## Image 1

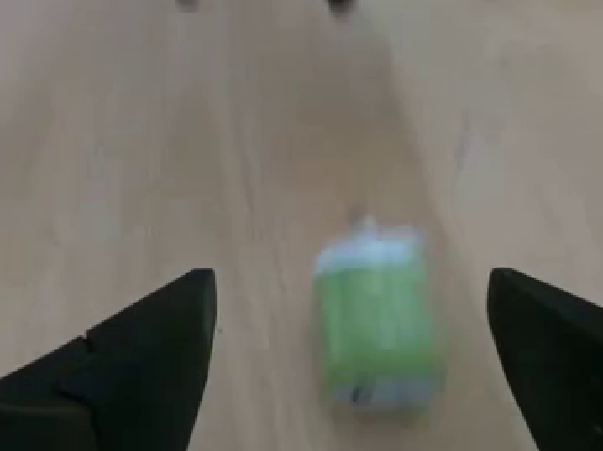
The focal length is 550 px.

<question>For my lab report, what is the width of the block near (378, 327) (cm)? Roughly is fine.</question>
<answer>3</answer>
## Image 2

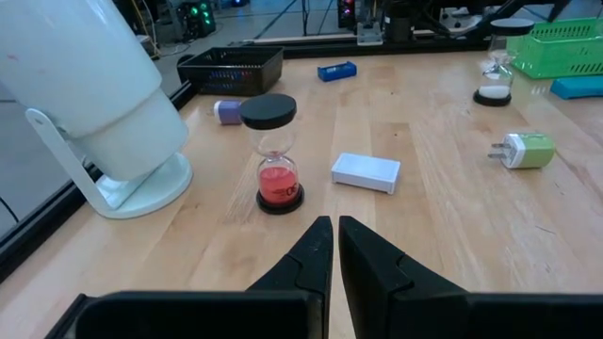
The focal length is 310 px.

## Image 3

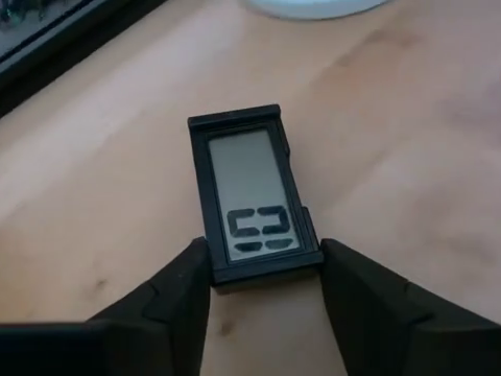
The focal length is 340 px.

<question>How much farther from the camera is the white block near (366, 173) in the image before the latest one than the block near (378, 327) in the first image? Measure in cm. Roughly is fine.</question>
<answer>16</answer>
